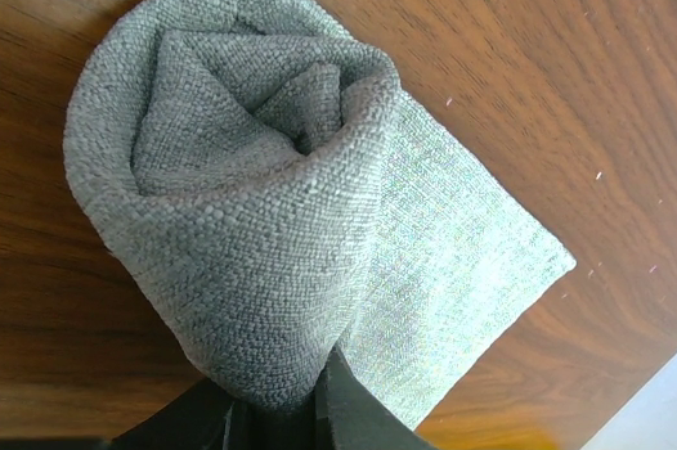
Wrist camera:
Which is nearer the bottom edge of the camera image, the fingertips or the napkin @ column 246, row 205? the fingertips
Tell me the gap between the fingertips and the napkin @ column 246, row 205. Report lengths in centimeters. 7.6 cm
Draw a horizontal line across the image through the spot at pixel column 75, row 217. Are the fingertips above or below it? below
